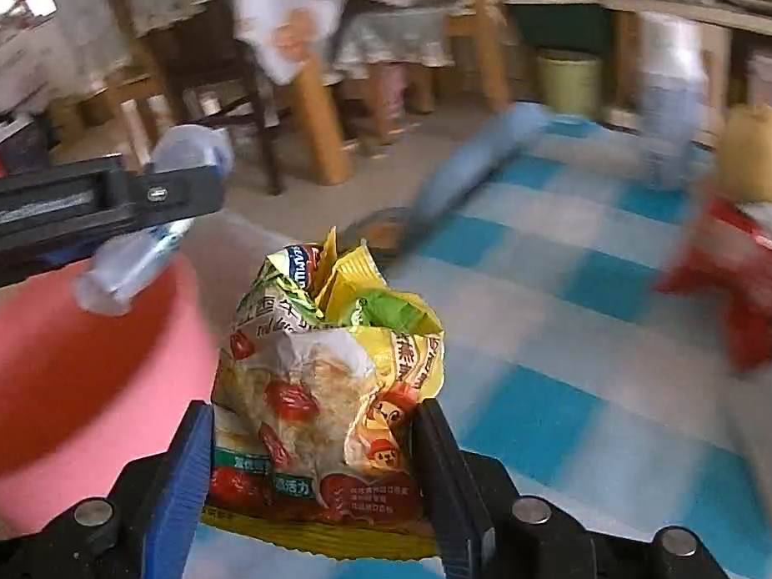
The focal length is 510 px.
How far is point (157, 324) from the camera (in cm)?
36.9
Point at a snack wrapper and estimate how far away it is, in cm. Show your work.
Location: (332, 355)
Endpoints: (220, 369), (439, 388)
Apparent size = sqrt((439 - 220)^2 + (388 - 369)^2) = 220 px
Real size ≈ 4.8 cm
Distance from the camera = focal length * real size / apparent size = 510 * 4.8 / 220 = 11.1 cm
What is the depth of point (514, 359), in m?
0.254
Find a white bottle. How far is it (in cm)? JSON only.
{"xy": [128, 261], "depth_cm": 18.6}
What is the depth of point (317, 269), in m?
0.133
